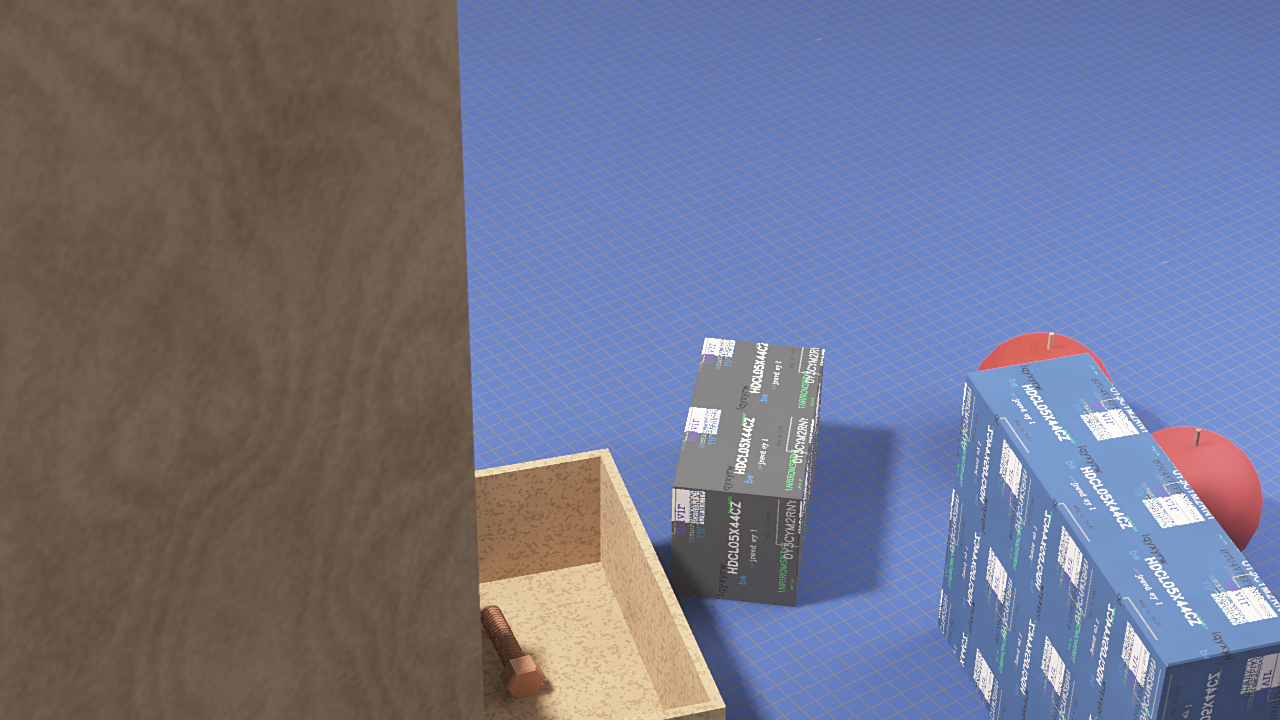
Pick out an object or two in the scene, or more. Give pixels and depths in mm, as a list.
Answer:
- bolt (509, 651): 1182 mm

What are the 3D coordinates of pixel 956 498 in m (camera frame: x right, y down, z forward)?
(0.158, 0.069, 1.172)

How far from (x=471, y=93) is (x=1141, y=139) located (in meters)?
0.476

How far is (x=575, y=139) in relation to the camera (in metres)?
1.634

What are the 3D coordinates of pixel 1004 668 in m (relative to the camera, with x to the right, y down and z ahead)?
(0.178, 0.151, 1.144)

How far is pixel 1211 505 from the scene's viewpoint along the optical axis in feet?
3.994

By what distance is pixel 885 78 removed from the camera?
5.612 feet

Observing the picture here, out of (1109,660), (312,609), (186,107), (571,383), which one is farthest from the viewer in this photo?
(571,383)

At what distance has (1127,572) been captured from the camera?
1013 millimetres

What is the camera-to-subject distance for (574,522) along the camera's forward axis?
1241 millimetres

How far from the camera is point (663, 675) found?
3.800 ft

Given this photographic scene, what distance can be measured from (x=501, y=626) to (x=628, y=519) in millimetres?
87

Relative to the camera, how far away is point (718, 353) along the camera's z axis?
129.8cm

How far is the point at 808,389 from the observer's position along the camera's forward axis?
4.171 feet

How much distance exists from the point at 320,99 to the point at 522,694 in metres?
0.732

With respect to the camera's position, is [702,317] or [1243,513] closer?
[1243,513]

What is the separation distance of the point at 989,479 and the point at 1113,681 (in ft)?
0.455
